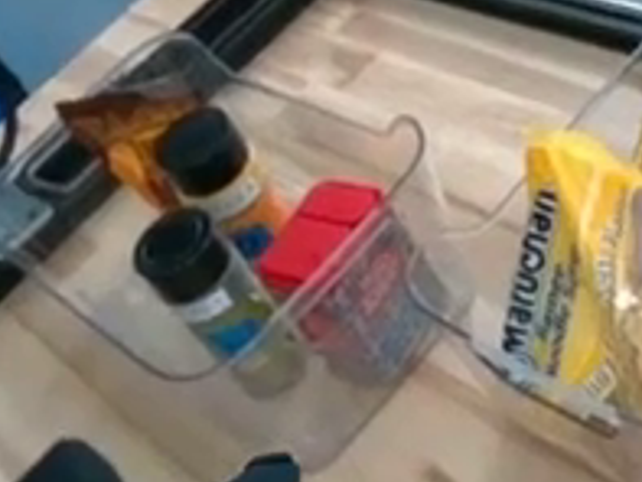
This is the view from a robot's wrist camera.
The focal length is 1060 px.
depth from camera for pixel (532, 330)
Approx. 17.9in.

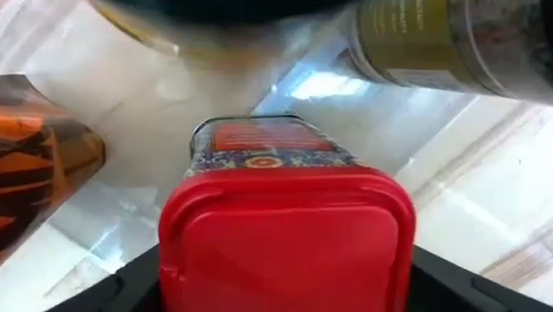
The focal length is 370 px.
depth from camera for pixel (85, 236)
Approx. 5.8in.

